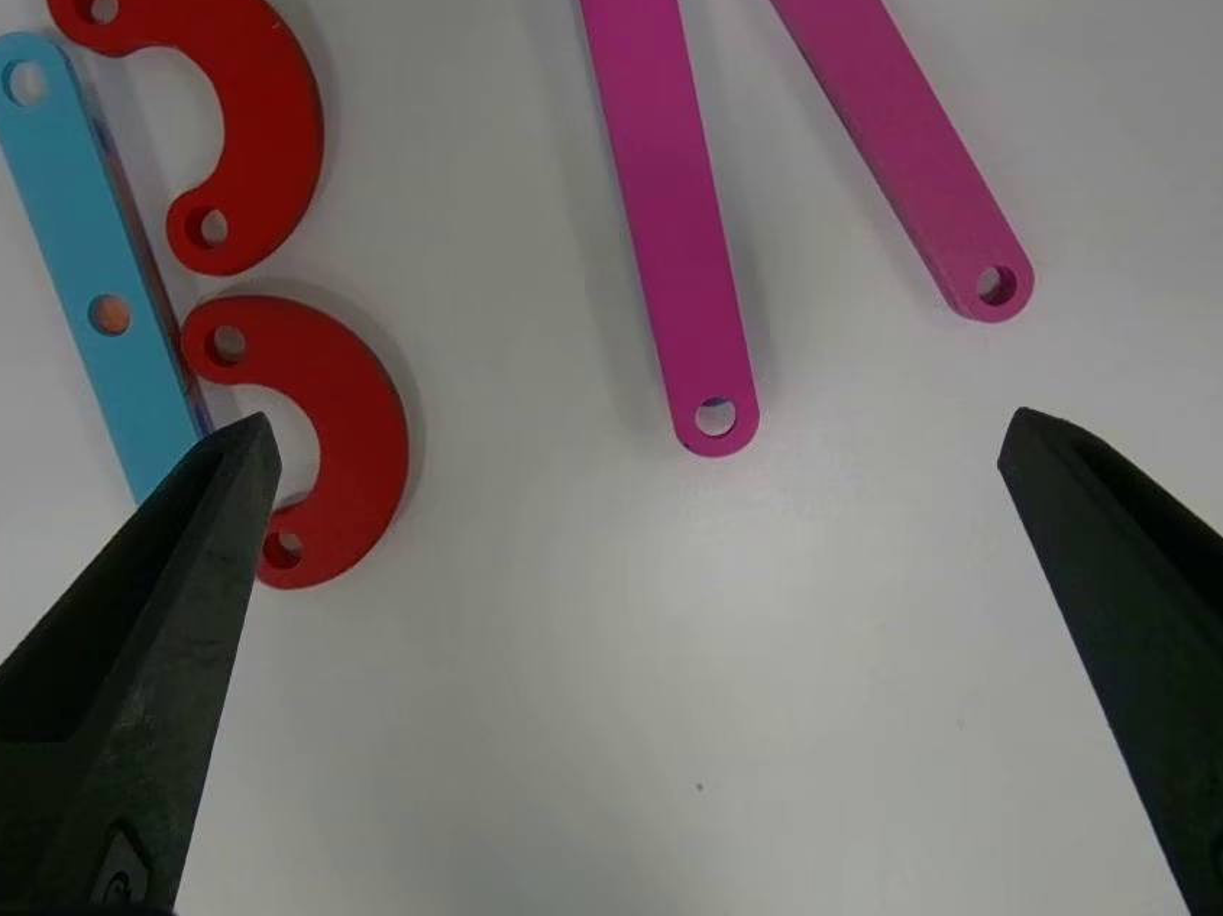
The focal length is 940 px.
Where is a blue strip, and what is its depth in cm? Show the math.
Position in the image: (93, 271)
Edge pixels: (49, 277), (137, 244)
Span in pixels = sqrt((137 - 49)^2 + (277 - 244)^2) = 94 px
Actual span: about 2.2 cm
Depth = focal length * actual span / span in pixels = 940 * 2.2 / 94 = 22.0 cm
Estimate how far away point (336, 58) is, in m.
0.209
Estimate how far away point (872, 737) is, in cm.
24.6
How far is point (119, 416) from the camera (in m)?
0.216
